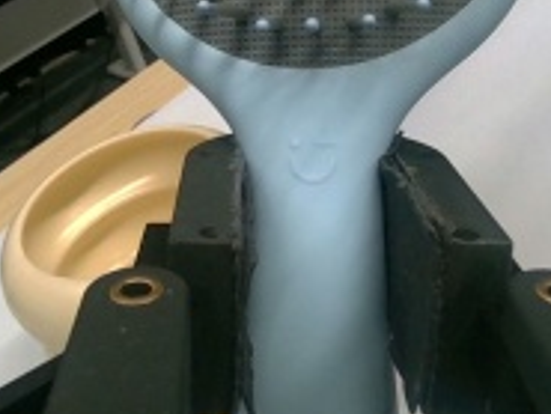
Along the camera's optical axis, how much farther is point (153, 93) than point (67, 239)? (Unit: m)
0.261 meters

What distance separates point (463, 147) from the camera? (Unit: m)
0.359 meters

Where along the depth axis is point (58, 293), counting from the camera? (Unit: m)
0.204 meters

